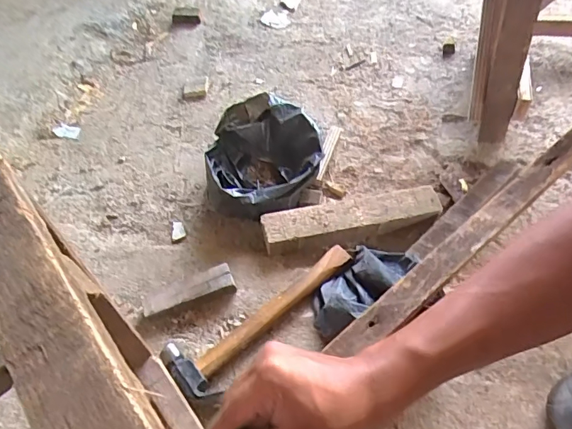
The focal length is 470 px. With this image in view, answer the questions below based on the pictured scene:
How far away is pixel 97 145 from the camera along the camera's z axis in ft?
2.620

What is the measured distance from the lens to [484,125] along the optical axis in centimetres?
72.6

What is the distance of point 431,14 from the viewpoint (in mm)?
952

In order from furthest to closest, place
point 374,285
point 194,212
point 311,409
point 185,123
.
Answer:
point 185,123, point 194,212, point 374,285, point 311,409

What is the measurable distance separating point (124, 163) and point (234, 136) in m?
0.203

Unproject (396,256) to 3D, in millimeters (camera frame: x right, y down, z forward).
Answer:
(130, 50, 553)

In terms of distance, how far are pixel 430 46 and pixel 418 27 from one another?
0.196 ft

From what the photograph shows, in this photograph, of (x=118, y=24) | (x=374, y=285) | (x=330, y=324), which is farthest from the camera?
(x=118, y=24)

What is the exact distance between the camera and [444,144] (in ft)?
2.457

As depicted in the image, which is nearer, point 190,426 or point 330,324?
point 190,426

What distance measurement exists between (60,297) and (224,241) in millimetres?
482

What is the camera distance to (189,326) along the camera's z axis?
57.4 centimetres

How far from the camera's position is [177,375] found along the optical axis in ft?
1.666

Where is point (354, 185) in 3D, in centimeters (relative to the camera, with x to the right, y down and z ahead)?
(10.2, -4.3, 70.2)

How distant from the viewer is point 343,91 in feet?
2.711

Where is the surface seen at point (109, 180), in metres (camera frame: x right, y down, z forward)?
(-0.279, -0.053, 0.748)

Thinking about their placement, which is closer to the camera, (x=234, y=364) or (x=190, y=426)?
(x=190, y=426)

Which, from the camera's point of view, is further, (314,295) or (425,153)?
(425,153)

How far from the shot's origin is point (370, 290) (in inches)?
20.71

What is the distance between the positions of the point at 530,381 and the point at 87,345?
0.484 metres

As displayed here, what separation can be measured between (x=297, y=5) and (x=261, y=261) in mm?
659

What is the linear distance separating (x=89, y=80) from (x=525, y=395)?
877mm

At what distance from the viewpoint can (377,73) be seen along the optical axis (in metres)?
0.860
